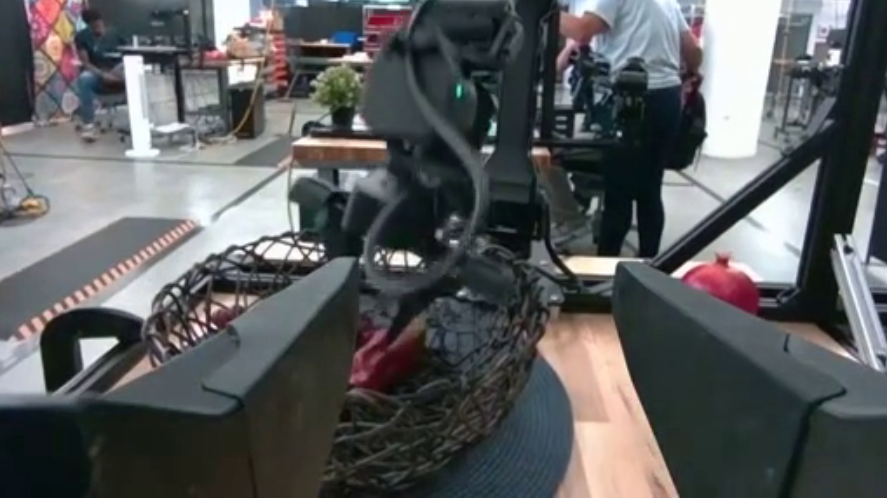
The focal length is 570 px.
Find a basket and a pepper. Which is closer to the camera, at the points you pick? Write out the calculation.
Basket: at (410, 427), depth ≈ 36.1 cm
Pepper: at (385, 361), depth ≈ 47.9 cm
Comparison: 36.1 < 47.9
Closer to the camera: basket
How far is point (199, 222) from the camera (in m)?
3.451
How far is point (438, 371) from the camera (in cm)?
51.9
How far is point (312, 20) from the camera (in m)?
5.509
